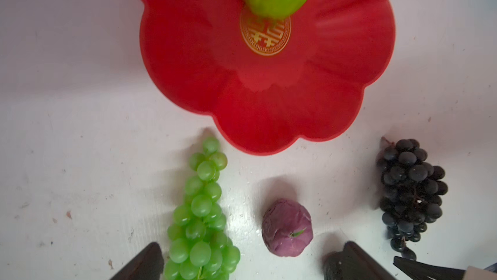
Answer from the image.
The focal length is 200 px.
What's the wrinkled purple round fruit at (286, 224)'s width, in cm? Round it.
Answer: 5 cm.
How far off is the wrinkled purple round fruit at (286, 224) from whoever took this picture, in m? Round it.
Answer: 0.21 m.
